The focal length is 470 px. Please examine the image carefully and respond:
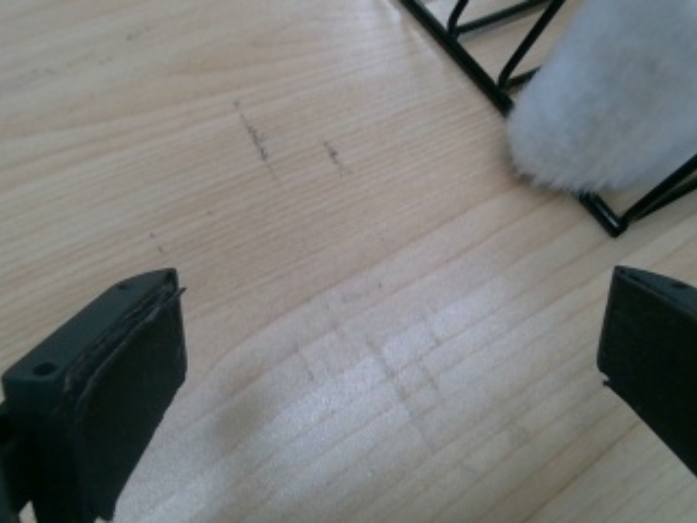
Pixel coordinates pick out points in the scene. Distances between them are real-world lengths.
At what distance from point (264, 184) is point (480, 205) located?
71 mm

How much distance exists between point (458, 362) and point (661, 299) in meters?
0.06

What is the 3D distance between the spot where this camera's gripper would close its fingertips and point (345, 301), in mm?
28

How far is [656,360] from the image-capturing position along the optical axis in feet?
0.26

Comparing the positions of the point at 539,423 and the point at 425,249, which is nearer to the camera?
the point at 539,423

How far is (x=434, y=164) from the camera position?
0.524 feet

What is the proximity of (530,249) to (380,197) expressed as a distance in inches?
1.95

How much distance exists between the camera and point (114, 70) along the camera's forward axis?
179mm

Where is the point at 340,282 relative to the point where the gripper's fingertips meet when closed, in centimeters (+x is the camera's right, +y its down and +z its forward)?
(-1.0, -0.1, 2.8)

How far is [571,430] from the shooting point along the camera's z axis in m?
0.12

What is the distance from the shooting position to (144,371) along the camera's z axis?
7.7 cm

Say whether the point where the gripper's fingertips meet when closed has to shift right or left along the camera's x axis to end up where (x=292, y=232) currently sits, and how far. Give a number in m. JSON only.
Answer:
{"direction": "left", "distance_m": 0.025}

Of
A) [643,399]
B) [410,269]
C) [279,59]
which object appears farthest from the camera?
[279,59]

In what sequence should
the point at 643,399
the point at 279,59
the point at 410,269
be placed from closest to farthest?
the point at 643,399
the point at 410,269
the point at 279,59

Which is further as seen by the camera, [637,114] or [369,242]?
[369,242]

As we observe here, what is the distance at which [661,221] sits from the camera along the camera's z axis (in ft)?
0.49

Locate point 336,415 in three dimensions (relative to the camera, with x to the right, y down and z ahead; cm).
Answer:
(-0.3, 4.1, 12.6)

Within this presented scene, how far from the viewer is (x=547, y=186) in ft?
0.50

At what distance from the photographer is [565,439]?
0.403 feet

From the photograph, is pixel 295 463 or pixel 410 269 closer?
pixel 295 463

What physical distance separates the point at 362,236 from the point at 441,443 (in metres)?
0.06

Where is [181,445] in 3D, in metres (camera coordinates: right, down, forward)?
(-0.044, 0.048, 0.123)

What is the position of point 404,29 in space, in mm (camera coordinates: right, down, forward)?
(22, -92, 188)

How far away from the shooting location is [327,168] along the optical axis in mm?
159

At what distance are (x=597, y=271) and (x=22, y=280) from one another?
17.6 centimetres

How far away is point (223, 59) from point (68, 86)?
0.194 feet

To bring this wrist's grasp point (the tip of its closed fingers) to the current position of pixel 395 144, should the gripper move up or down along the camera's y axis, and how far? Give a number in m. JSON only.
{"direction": "up", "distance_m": 0.048}
